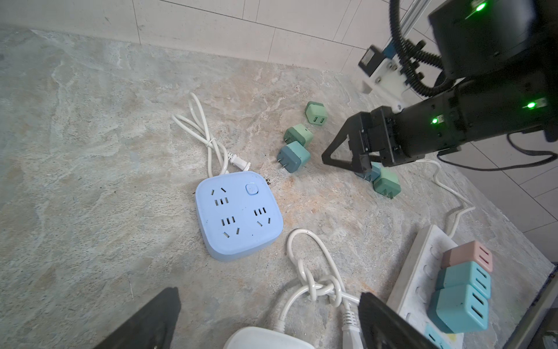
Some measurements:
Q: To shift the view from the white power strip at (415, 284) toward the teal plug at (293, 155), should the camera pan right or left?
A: Left
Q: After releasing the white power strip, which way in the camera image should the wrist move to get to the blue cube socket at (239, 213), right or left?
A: Left
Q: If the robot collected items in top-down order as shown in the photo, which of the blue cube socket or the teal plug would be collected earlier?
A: The teal plug
